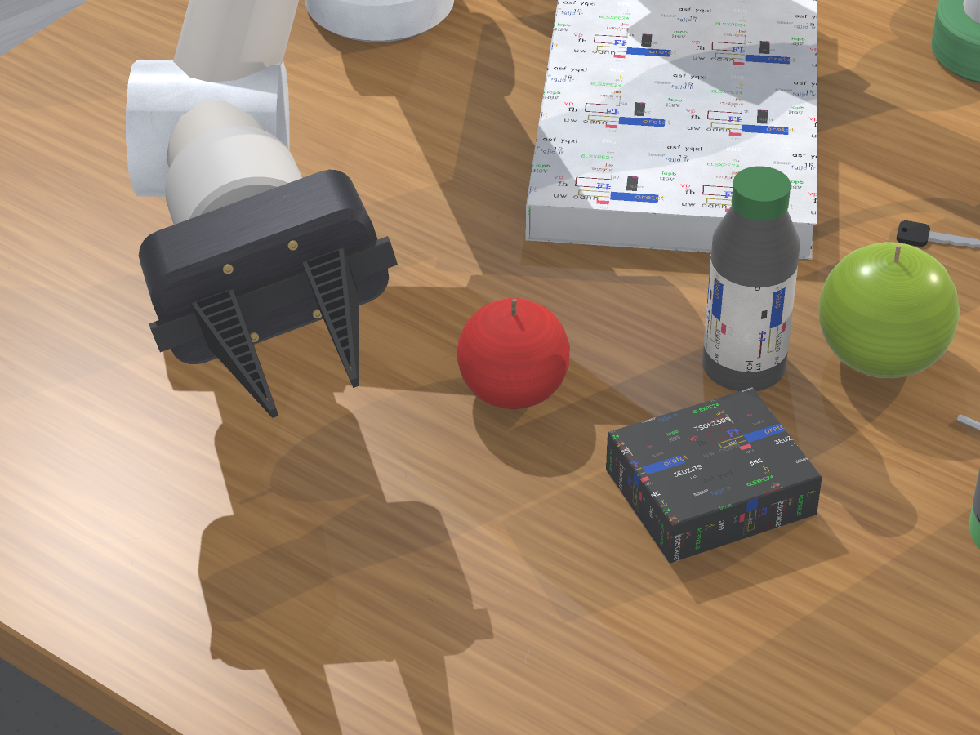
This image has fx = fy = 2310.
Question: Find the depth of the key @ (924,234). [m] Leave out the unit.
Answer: 1.37

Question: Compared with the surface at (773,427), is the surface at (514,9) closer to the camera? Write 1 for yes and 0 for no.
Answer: 0

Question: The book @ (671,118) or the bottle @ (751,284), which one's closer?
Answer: bottle

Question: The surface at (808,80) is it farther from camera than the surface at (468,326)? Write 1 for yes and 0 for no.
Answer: 1

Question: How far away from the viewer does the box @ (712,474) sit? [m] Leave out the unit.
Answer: 1.18

